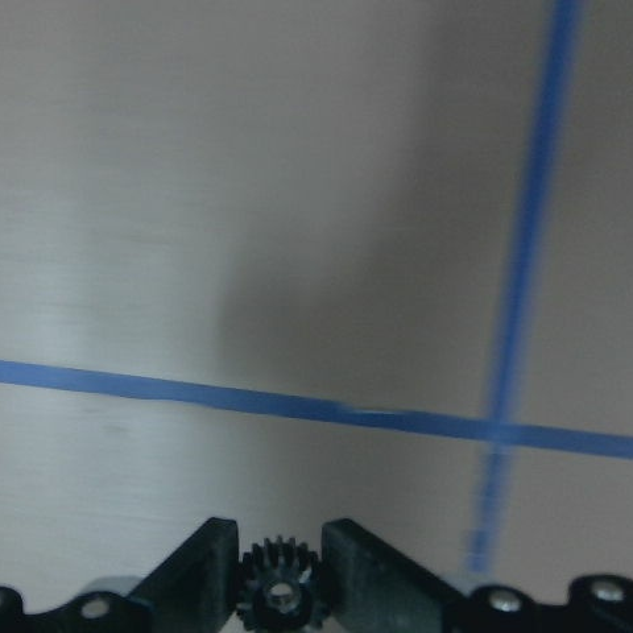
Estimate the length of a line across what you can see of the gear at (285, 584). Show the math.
True size ≈ 1.5 cm
Edge pixels: (241, 584), (319, 584)
Apparent size = 319 − 241 = 78 px
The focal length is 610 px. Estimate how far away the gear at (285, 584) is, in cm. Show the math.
Depth = focal length × true size ÷ apparent size = 610 × 1.5 ÷ 78 = 11.7 cm
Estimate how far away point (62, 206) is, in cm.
24.5
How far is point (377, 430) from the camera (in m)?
0.259
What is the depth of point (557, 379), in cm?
25.0
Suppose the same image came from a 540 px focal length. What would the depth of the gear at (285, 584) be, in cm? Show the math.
Depth = focal length × true size ÷ apparent size = 540 × 1.5 ÷ 78 = 10.4 cm
